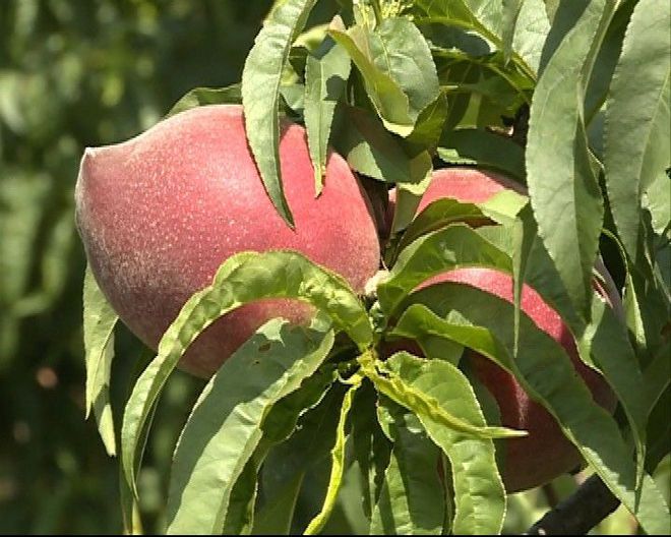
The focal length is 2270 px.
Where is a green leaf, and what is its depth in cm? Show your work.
Pixel: (543, 386)
Edge pixels: (441, 285), (669, 521)
Size in pixels = sqrt((669 - 441)^2 + (521 - 285)^2) = 328 px
True size ≈ 7.7 cm
Distance from the camera = focal length * true size / size in pixels = 2270 * 7.7 / 328 = 53.3 cm
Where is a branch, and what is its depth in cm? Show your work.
Pixel: (577, 511)
Edge pixels: (525, 534), (611, 492)
Size in pixels = sqrt((611 - 525)^2 + (534 - 492)^2) = 96 px
True size ≈ 2.8 cm
Distance from the camera = focal length * true size / size in pixels = 2270 * 2.8 / 96 = 66.2 cm
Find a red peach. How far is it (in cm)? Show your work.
Pixel: (211, 221)
Edge pixels: (77, 225), (372, 219)
Size in pixels = sqrt((372 - 77)^2 + (225 - 219)^2) = 295 px
True size ≈ 7.2 cm
Distance from the camera = focal length * true size / size in pixels = 2270 * 7.2 / 295 = 55.4 cm
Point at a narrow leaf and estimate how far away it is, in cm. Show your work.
Pixel: (227, 298)
Edge pixels: (125, 412), (324, 270)
Size in pixels = sqrt((324 - 125)^2 + (412 - 270)^2) = 244 px
True size ≈ 5.7 cm
Distance from the camera = focal length * true size / size in pixels = 2270 * 5.7 / 244 = 53.0 cm
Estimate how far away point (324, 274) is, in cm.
54.5
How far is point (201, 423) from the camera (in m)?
0.524
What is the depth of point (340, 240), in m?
0.560
